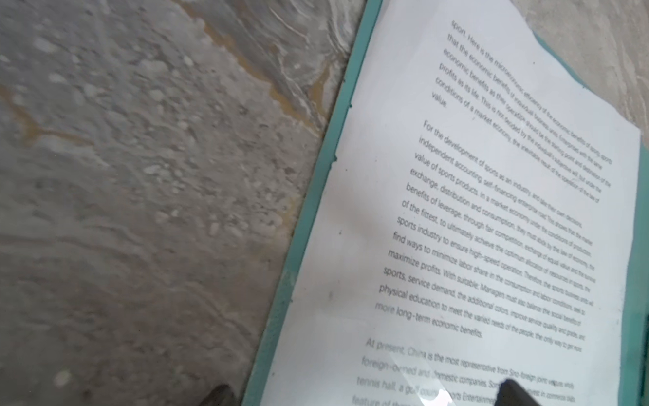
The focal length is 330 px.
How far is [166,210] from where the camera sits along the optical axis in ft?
0.324

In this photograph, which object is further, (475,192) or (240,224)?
(475,192)

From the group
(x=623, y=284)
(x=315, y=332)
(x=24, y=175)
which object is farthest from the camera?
(x=623, y=284)

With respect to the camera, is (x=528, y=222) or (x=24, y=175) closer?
(x=24, y=175)

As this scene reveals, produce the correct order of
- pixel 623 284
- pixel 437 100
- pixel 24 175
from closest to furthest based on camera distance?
pixel 24 175 → pixel 437 100 → pixel 623 284

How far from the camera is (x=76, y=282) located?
0.297 ft

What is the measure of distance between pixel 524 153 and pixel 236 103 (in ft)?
0.453

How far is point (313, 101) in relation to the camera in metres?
0.117

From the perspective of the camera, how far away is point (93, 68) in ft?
0.313

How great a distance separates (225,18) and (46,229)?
7.3cm

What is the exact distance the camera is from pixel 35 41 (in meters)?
0.091

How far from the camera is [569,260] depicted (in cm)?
16.5

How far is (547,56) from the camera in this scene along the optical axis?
0.553ft

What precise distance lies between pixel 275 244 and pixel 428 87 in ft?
0.287

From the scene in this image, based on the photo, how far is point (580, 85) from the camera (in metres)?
0.180

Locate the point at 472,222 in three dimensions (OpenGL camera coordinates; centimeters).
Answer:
(6.7, -0.8, -14.0)

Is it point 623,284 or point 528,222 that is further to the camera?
point 623,284

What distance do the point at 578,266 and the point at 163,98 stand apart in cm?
21.0

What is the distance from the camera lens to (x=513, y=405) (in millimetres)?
76

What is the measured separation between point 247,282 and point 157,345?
27mm

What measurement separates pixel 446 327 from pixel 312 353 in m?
0.059

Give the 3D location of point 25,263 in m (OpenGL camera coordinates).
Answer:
(-0.070, -0.014, -0.087)

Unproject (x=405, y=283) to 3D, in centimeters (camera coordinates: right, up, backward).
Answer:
(3.2, -3.0, -12.5)
